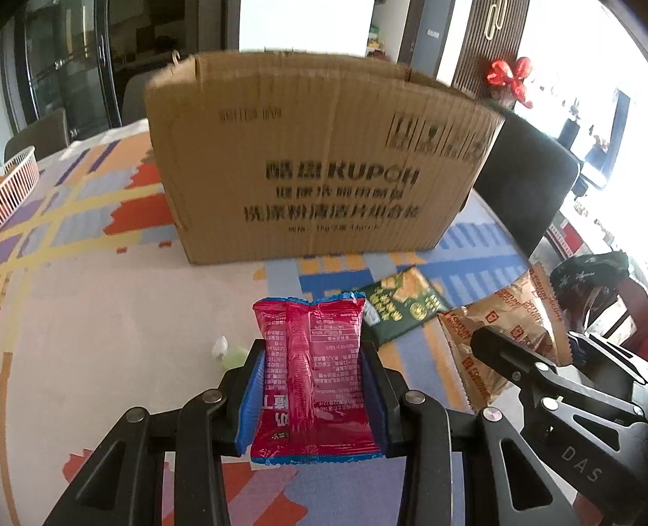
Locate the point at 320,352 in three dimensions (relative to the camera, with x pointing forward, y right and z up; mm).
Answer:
(107, -1, -37)

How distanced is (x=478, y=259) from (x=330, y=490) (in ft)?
0.843

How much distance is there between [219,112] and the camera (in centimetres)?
11.2

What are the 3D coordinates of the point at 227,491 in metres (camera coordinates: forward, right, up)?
(0.103, -0.055, -0.131)

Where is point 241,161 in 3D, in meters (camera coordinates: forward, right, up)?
(0.138, -0.046, 0.058)

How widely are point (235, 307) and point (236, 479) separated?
0.394 ft

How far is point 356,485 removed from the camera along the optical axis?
0.116 meters

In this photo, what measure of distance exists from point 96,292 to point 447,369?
0.979ft

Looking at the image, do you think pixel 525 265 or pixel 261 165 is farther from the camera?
pixel 525 265

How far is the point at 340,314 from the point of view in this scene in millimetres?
120

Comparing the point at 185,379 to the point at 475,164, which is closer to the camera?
the point at 185,379

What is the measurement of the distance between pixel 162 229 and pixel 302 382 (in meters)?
0.212

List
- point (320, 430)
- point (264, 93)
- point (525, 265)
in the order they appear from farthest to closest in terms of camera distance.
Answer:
point (525, 265)
point (264, 93)
point (320, 430)

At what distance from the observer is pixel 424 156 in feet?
0.513

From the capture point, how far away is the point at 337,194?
0.565ft

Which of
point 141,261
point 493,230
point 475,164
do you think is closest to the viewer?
point 475,164

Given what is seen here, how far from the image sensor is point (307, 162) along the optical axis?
0.149 metres

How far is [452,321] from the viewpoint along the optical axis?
0.140 meters

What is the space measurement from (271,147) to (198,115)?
0.045 meters

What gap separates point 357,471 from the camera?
122mm

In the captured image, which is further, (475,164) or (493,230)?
(493,230)

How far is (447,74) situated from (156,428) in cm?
271.7

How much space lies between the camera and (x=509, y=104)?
5.629 ft
